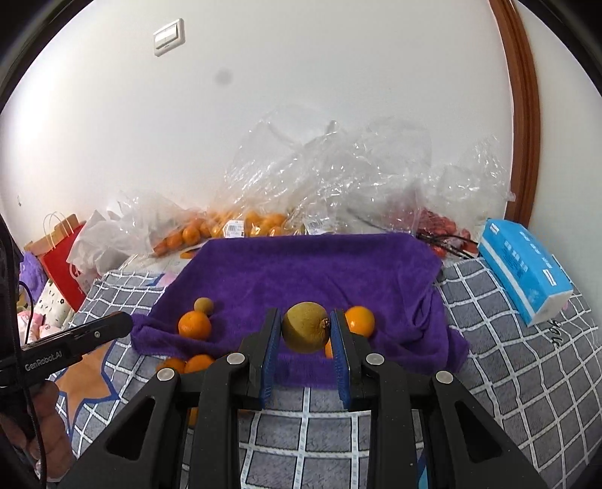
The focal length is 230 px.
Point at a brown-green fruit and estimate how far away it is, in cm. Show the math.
Location: (306, 326)
Edge pixels: (305, 301), (305, 353)
Size in pixels = 353 − 301 = 52 px
Real size ≈ 2.7 cm
Distance = focal length × real size / size in pixels = 230 × 2.7 / 52 = 11.9 cm
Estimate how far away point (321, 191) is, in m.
0.357
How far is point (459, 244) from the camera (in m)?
0.311
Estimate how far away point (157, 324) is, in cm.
22.7
